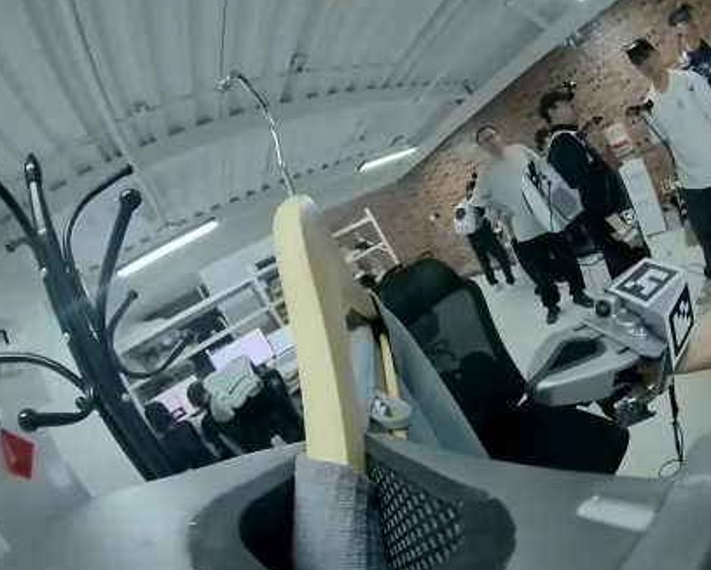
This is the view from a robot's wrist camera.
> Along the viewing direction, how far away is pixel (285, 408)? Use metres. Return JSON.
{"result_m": 1.519}
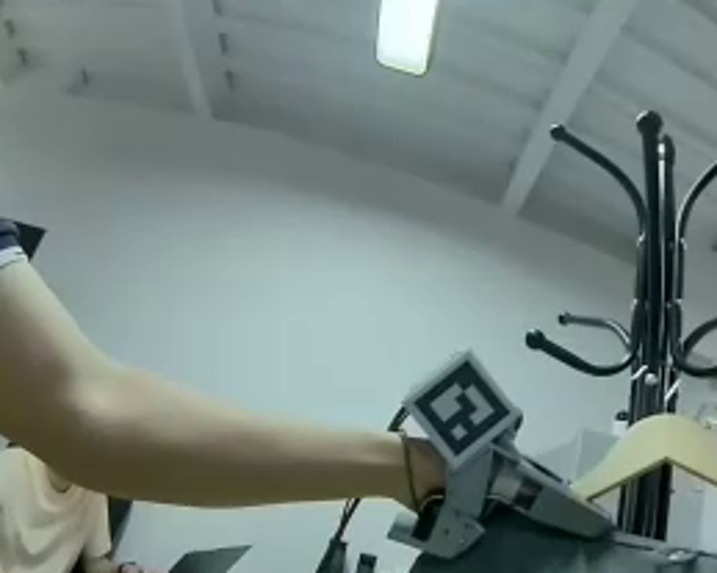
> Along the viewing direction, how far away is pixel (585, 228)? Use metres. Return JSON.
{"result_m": 2.094}
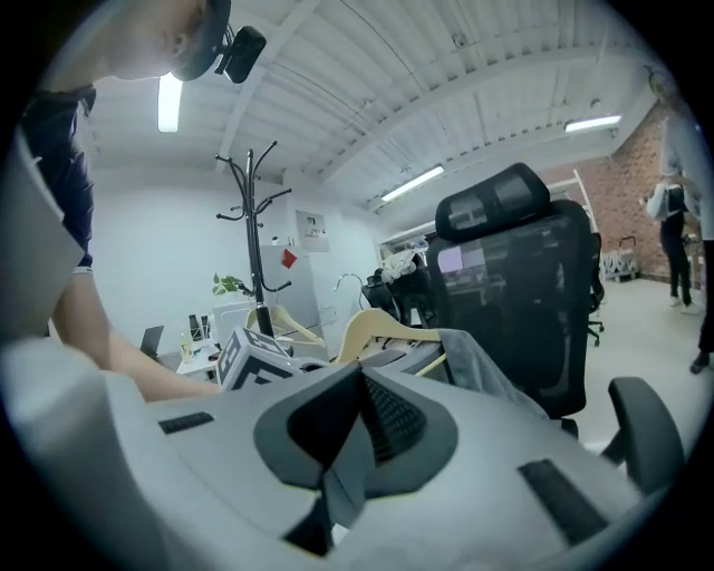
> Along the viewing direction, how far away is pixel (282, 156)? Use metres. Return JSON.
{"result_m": 1.825}
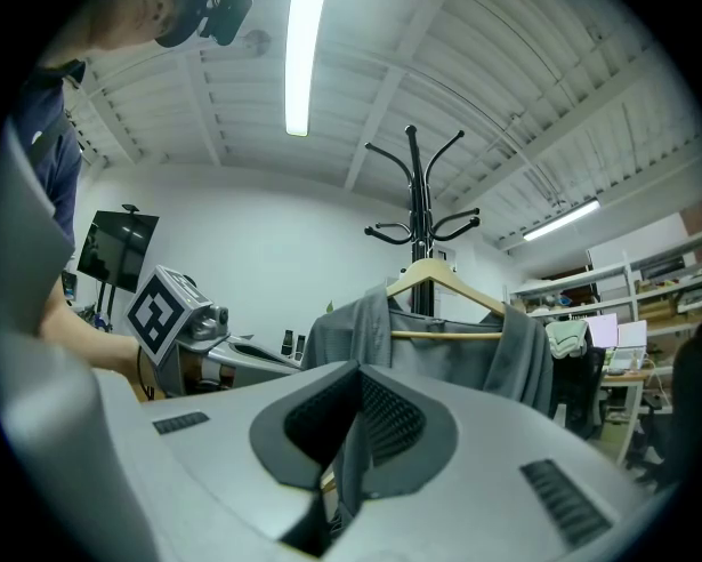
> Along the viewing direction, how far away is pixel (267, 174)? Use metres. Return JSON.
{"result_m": 1.797}
